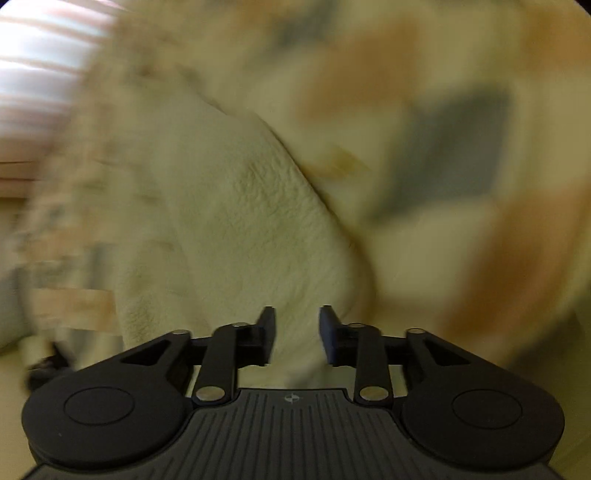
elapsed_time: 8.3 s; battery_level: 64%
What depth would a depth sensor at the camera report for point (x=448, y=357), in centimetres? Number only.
7.3

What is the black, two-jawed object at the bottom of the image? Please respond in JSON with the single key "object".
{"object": "gripper"}

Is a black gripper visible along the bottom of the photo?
Yes, a black gripper is visible along the bottom edge.

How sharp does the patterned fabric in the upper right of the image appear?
The patterned fabric in the upper right appears blurred and out of focus.

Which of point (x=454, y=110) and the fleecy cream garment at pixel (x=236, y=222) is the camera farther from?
fleecy cream garment at pixel (x=236, y=222)

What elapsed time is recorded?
8.3 s

